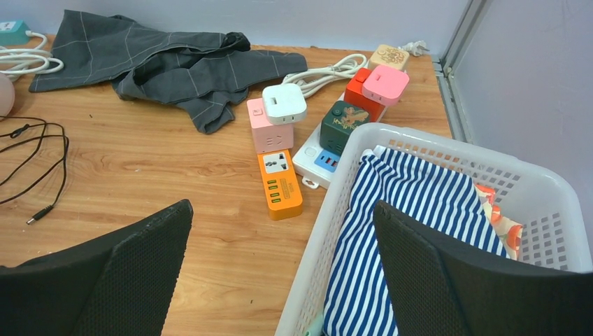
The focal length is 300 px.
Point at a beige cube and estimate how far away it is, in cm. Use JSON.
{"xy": [389, 56], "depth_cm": 50.8}
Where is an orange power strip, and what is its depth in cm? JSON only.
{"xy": [280, 185], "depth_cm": 43.2}
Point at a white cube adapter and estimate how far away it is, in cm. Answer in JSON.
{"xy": [284, 103], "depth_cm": 41.9}
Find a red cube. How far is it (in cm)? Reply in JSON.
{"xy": [357, 87], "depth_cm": 46.3}
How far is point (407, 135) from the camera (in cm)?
38.9
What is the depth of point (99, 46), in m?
0.624
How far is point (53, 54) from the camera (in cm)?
62.7
